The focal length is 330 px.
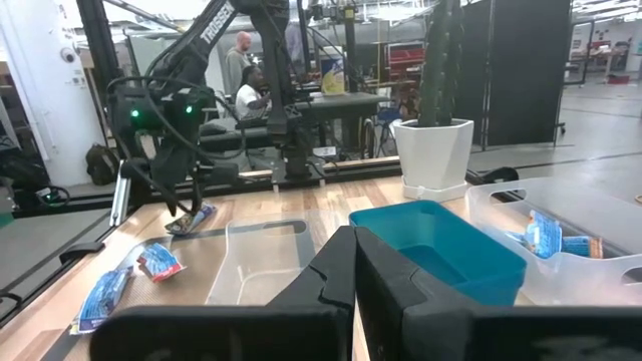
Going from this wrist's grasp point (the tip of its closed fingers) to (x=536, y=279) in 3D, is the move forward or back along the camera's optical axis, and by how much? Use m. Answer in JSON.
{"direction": "forward", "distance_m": 0.221}

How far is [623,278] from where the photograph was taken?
0.289 m

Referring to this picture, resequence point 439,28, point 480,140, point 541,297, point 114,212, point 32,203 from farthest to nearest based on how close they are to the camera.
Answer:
point 480,140 → point 32,203 → point 114,212 → point 439,28 → point 541,297

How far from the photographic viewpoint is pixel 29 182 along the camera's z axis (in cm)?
72.6

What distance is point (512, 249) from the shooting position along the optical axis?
0.349 m

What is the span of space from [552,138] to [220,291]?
171.29 inches

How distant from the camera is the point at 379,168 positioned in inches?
31.35

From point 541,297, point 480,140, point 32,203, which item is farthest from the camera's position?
point 480,140

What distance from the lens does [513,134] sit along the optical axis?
3.703 meters

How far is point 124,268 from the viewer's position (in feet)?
1.528

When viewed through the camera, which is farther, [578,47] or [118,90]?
[578,47]

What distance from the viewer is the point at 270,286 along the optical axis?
0.408 metres

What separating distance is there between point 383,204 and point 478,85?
11.491 ft

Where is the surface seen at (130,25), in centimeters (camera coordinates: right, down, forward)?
(-213.6, -174.5, 359.5)

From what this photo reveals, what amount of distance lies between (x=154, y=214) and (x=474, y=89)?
368.6 centimetres

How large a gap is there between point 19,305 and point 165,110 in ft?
1.023

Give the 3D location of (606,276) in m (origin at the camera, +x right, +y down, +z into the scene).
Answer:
(0.247, 0.081, 0.283)

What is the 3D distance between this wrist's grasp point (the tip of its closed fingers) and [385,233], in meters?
0.356

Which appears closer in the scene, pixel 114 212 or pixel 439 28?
pixel 439 28

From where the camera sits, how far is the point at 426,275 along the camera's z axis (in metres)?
0.071

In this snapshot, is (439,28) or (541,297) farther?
(439,28)

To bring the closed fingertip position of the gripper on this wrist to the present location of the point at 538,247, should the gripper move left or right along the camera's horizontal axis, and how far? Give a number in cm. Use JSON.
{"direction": "right", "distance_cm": 23.4}

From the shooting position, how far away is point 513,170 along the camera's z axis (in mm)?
641

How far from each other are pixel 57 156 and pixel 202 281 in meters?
3.732

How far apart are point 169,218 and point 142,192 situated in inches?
5.44

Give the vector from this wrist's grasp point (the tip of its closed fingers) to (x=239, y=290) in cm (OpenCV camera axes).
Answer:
(-11.3, 11.3, 29.0)

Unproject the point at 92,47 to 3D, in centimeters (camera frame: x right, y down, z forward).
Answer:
(-46.5, -27.2, 65.2)
